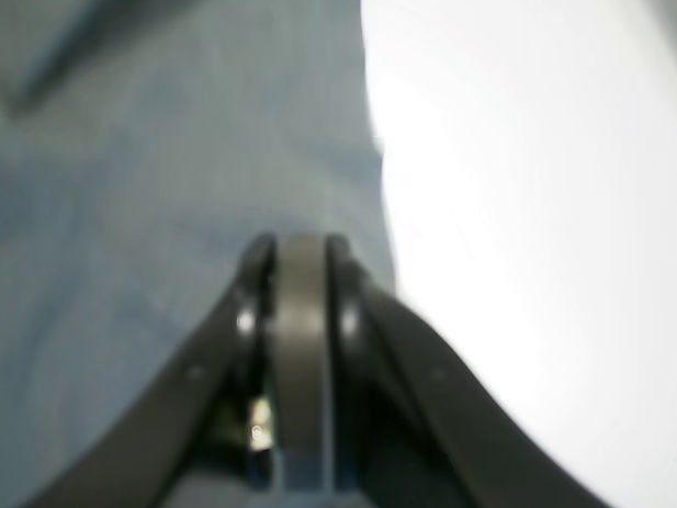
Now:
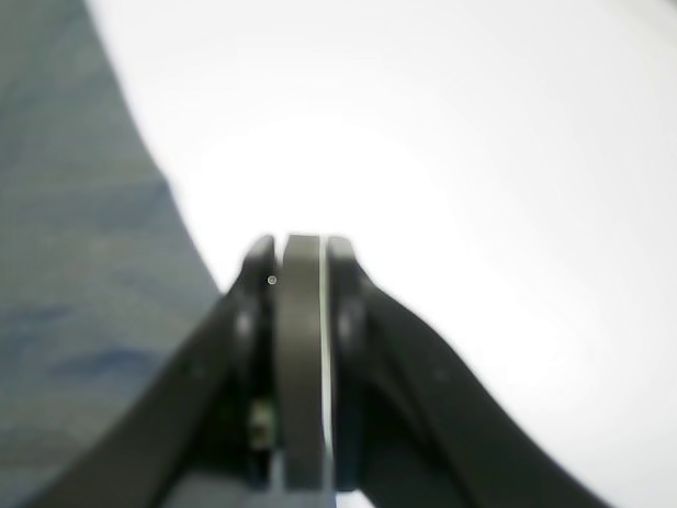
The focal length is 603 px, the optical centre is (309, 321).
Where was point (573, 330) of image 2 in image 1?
[589, 356]
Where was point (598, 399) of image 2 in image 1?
[593, 413]
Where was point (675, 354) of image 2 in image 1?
[647, 395]
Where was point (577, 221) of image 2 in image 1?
[611, 274]
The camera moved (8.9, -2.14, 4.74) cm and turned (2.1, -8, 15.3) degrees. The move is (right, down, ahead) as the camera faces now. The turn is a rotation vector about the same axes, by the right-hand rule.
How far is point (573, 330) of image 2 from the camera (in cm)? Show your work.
In image 1: (589, 356)
Lens distortion: small
With the camera's turn undone = (589, 356) rotated by (-2.1, 8, -15.3) degrees = (701, 289)
Shift in x = 701 - 573 = 128 px
Pixels from centre = 701 - 309 = 392 px
Depth = (focal length * move right - pixels from centre * move ahead) / shift = (603 * 8.9 - 392 * 4.74) / 128 = (5366.7 - 1858.08) / 128 = 3508.62 / 128 = 27.4 cm
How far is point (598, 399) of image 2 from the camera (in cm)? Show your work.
In image 1: (593, 413)
Lens distortion: small
With the camera's turn undone = (593, 413) rotated by (-2.1, 8, -15.3) degrees = (724, 347)
Shift in x = 724 - 598 = 126 px
Pixels from centre = 724 - 309 = 415 px
Depth = (focal length * move right - pixels from centre * move ahead) / shift = (603 * 8.9 - 415 * 4.74) / 126 = (5366.7 - 1967.1) / 126 = 3399.6 / 126 = 27.0 cm
